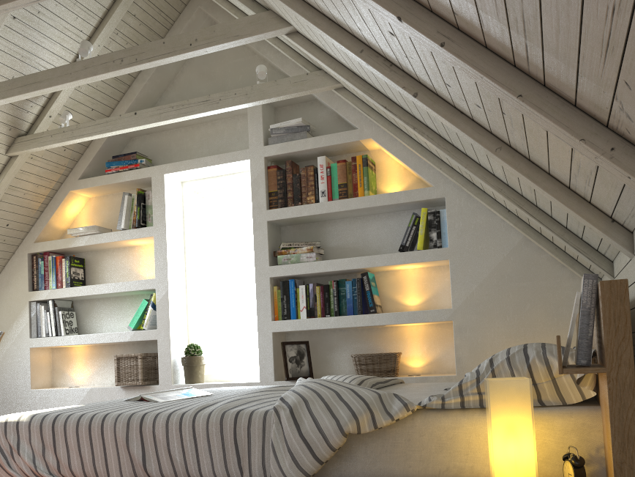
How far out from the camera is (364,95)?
8.45 feet

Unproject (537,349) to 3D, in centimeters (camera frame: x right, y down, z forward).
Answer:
(56, 28, 163)

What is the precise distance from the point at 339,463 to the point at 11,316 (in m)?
3.55

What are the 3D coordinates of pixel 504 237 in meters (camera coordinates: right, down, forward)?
(0.95, 0.00, 3.33)

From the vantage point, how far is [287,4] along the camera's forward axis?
2013 millimetres

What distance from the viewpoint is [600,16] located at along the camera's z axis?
78cm

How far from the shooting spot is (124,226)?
4145 mm

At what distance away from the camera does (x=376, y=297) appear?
11.9ft

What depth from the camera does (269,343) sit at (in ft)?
12.1

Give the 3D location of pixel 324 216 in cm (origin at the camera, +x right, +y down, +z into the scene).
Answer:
(4, -12, 378)

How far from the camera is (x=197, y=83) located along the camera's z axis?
4.37 m

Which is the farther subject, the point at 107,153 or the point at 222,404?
the point at 107,153

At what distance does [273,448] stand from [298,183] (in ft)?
7.93

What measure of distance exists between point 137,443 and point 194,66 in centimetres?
315

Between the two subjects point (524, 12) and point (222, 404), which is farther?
point (222, 404)

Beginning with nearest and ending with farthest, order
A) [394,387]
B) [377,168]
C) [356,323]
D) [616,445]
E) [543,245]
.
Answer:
[616,445] < [394,387] < [543,245] < [356,323] < [377,168]

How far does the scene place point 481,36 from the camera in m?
1.13

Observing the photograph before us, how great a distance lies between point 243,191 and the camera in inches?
167

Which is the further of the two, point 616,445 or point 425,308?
point 425,308

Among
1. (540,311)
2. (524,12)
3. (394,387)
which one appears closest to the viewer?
(524,12)

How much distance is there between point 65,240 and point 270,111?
1631 mm

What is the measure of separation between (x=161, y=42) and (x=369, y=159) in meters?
1.35

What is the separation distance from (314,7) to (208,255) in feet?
8.29
